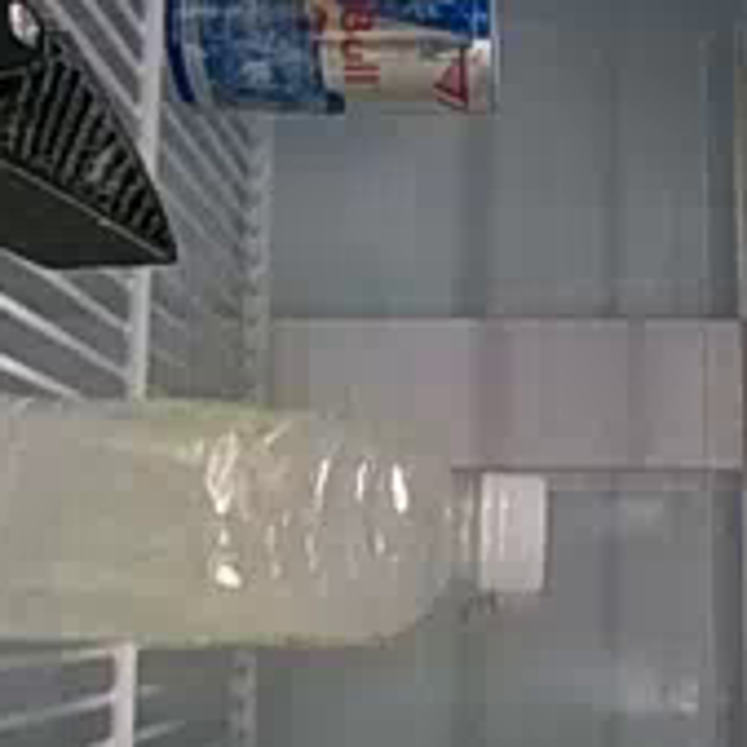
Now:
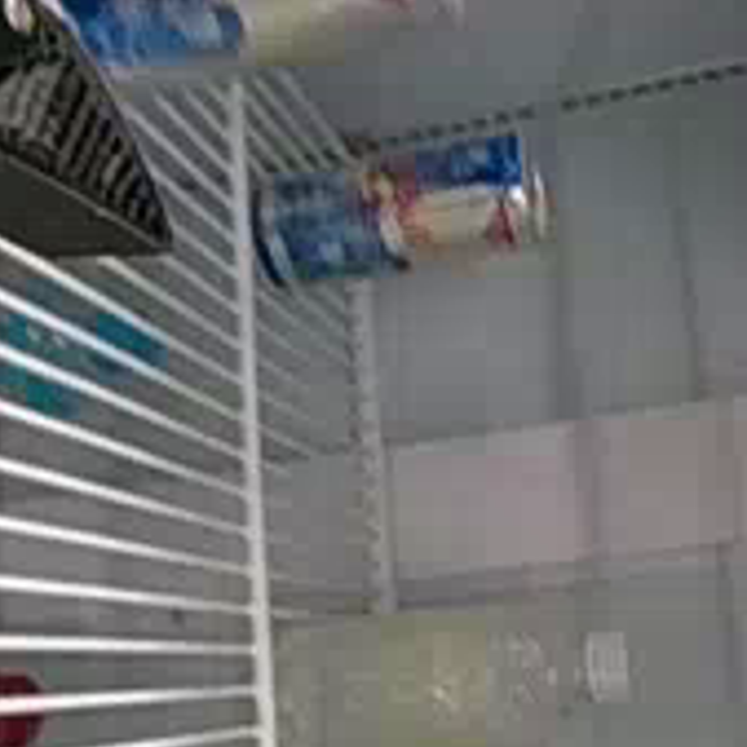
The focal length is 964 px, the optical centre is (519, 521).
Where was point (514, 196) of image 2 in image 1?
[478, 51]
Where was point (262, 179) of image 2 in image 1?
out of view
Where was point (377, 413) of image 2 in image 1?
[267, 278]
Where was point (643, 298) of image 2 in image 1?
[567, 202]
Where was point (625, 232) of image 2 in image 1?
[558, 128]
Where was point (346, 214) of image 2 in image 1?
[282, 30]
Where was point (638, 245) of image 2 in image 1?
[570, 145]
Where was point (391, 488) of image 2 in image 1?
[272, 363]
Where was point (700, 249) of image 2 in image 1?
[633, 162]
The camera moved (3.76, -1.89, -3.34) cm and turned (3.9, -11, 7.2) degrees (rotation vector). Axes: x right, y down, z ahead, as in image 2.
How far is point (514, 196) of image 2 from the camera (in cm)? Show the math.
Same point in image 1: (478, 51)
Lens distortion: small
With the camera's turn undone = (478, 51) rotated by (-3.9, 11, -7.2) degrees = (609, 125)
Shift in x = 609 - 514 = 95 px
Pixels from centre = 609 - 519 = 90 px
Depth = (focal length · move right - pixels from centre · move ahead) / shift = (964 · 3.76 - 90 · (-3.34)) / 95 = (3624.64 - (-300.6)) / 95 = 3925.24 / 95 = 41.3 cm
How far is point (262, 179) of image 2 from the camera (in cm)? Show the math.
Same point in image 1: out of view, so can't triangulate
Estimated depth ≈ 45.9 cm
